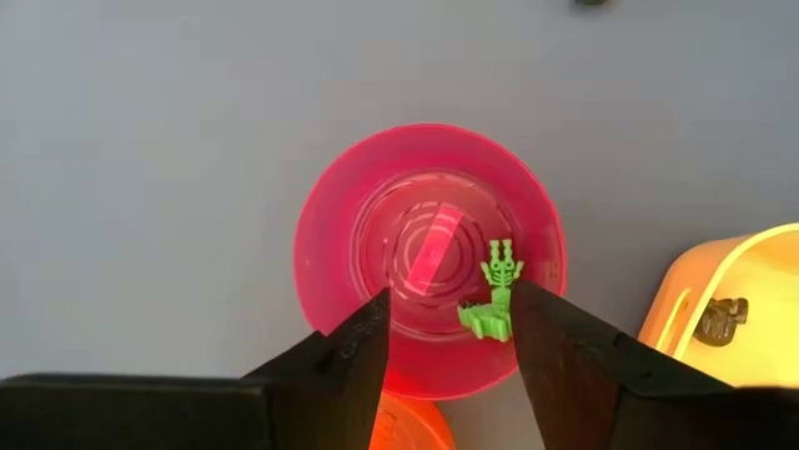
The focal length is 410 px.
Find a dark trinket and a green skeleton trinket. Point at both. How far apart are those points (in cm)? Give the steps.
Dark trinket: pixel (722, 318), depth ≈ 17.9 cm
Green skeleton trinket: pixel (496, 294), depth ≈ 19.6 cm
Offset across the image ≈ 9.8 cm
Depth offset = 19.6 − 17.9 = 1.7 cm
Distance = √(offset across the image² + depth offset²) = √(9.8² + 1.7²) = 9.9 cm
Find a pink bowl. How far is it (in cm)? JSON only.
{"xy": [430, 255], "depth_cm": 21.4}
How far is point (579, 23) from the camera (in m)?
0.199
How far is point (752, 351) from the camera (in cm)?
18.4
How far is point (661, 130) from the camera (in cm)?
19.3
